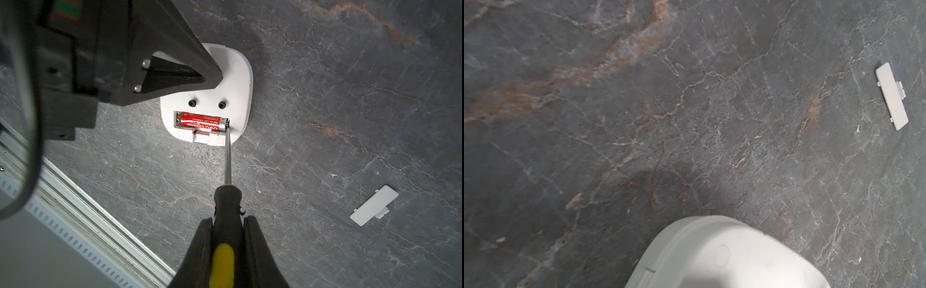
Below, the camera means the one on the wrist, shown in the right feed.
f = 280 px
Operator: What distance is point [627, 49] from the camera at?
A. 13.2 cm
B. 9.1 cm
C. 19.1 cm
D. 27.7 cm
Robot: A
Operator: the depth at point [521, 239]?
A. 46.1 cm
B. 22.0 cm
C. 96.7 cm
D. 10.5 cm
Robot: D
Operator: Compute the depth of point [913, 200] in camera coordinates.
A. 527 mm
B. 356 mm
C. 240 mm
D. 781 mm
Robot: C
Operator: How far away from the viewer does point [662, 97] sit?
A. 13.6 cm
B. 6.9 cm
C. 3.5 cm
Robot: A
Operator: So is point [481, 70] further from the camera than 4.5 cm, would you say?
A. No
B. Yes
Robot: B
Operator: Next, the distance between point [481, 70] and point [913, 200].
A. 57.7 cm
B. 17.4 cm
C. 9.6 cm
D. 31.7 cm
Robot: D
